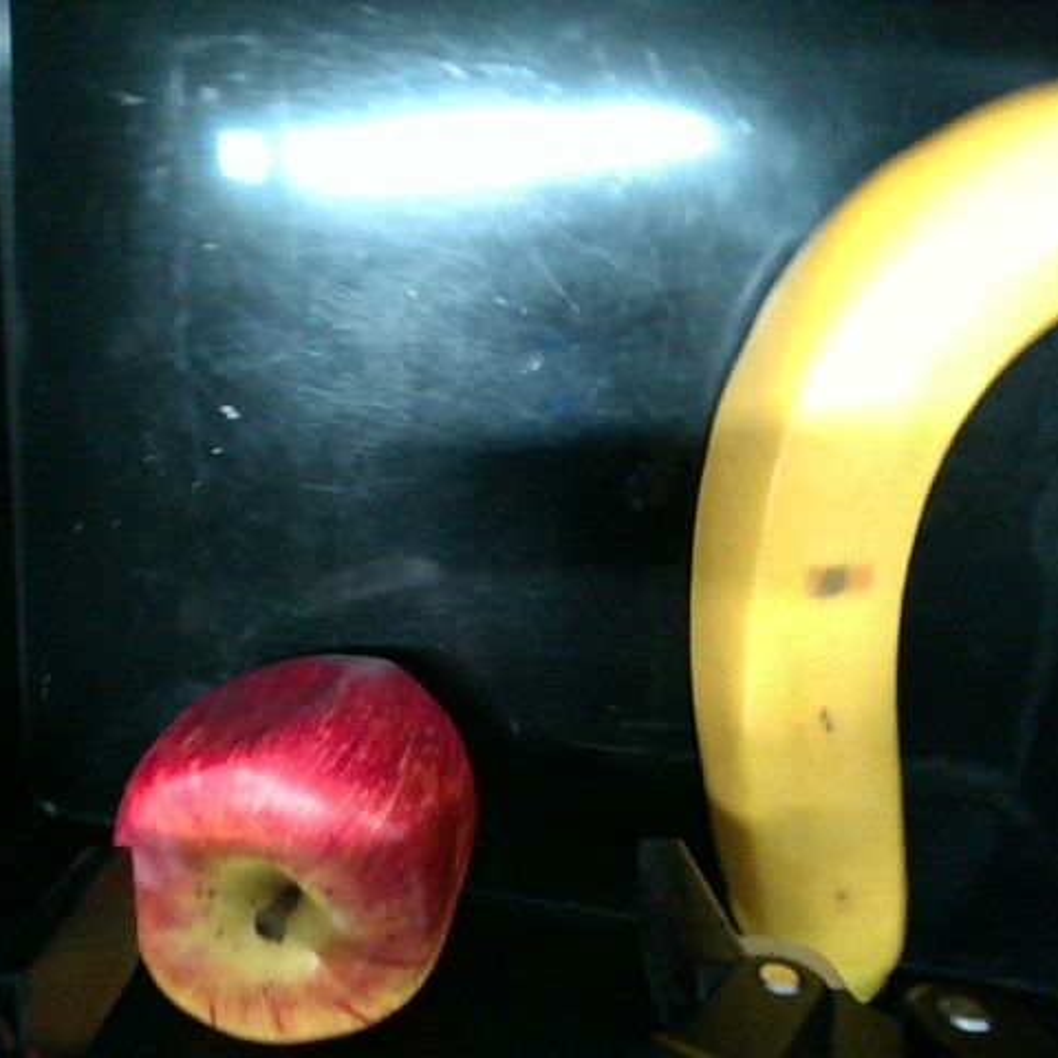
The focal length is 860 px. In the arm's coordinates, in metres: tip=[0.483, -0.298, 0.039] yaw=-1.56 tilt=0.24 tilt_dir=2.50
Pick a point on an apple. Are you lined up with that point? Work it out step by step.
Apple: at (294, 849)
Where the gripper would land: (391, 861)
Gap right in the image: about -0.013 m
Gap up in the image: about 0.013 m
Image right, in the arm's axes = (cos(yaw), sin(yaw)) = (cos(-1.56), sin(-1.56)) = (0.011, -1.000)
Image up, in the arm's axes = (-sin(yaw), cos(yaw)) = (1.000, 0.011)
Move = gap right * image right + gap up * image up = -0.013 * (0.011, -1.000) + 0.013 * (1.000, 0.011) = (0.013, 0.013) m
Goal = tip + move = (0.483, -0.298) + (0.013, 0.013) = (0.496, -0.285) m
Distance to move = sqrt(0.013^2 + 0.013^2) = 0.018 m
Lined up (within 0.02 m)? 0.018 < 0.02, so yes
